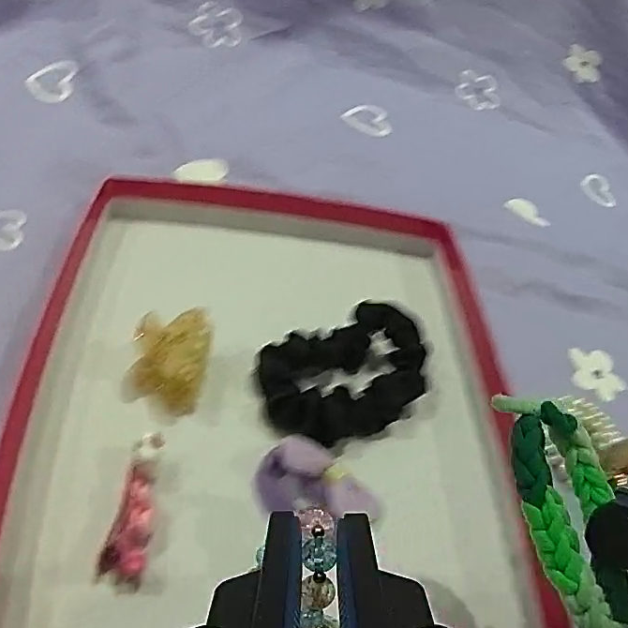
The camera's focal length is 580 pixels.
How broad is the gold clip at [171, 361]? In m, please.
0.031
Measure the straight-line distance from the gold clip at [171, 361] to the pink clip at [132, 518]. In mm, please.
71
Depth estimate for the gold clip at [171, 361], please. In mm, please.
238
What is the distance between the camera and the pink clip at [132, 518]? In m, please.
0.196
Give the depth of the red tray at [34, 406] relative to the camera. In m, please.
0.221
